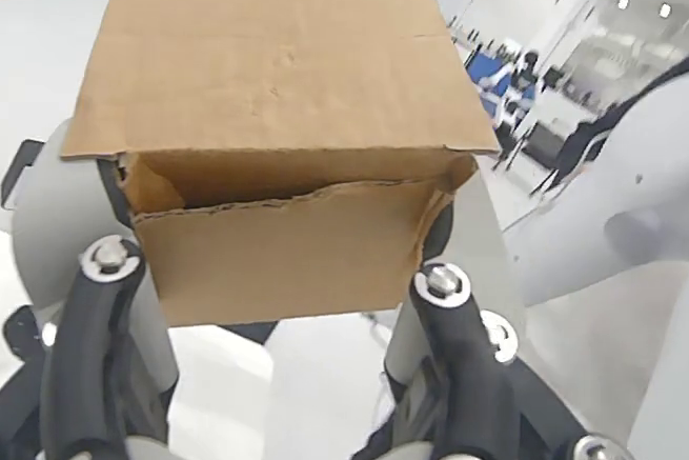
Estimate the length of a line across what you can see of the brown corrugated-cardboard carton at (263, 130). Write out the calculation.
Physical size: about 8.5 cm
Edges: (64, 135), (491, 125)
Size in the image = sqrt((491 - 64)^2 + (135 - 125)^2) = 427 px
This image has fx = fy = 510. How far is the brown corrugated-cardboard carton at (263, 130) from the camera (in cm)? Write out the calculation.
Distance = focal length * physical size / size in the image = 510 * 8.5 / 427 = 10.2 cm
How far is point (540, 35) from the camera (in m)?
7.455
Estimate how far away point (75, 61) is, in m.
3.059
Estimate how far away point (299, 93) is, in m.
0.103
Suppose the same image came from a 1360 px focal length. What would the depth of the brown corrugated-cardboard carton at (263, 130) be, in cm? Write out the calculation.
Distance = focal length * physical size / size in the image = 1360 * 8.5 / 427 = 27.1 cm
